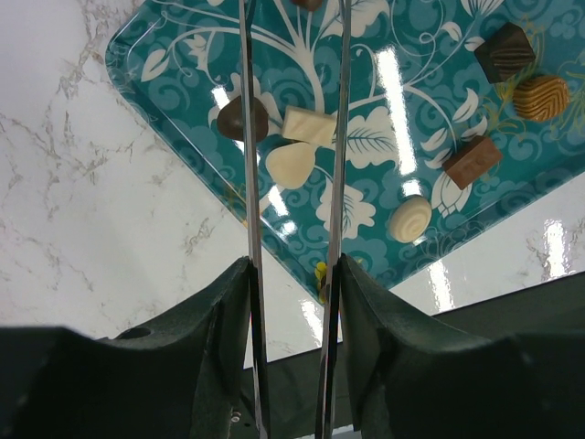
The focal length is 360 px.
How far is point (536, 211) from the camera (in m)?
0.29
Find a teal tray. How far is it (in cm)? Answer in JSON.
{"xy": [164, 45], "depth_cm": 22.7}
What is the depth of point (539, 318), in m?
0.34
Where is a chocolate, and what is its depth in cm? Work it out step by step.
Pixel: (309, 125)
Edges: (283, 121), (334, 132)
Apparent size = √((334 − 283)² + (132 − 121)²) = 52 px
Physical size ≈ 3.5 cm
Distance from the camera = focal length × physical size / apparent size = 360 × 3.5 / 52 = 24.2 cm
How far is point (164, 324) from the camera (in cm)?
8.1
